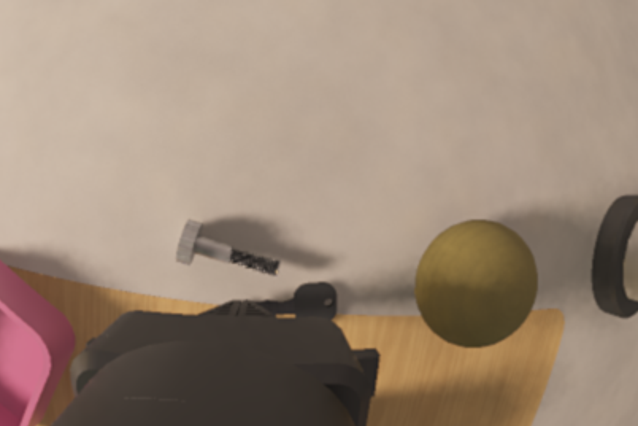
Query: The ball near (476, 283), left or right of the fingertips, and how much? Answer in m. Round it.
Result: About 0.09 m to the right, I think.
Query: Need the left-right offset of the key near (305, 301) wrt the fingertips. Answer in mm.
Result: Something like 29 mm to the right.
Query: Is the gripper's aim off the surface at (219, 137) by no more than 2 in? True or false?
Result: false
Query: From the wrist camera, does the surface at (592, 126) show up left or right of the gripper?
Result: I'd say right.
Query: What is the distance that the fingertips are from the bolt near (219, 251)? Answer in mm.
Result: Around 28 mm, I'd say.
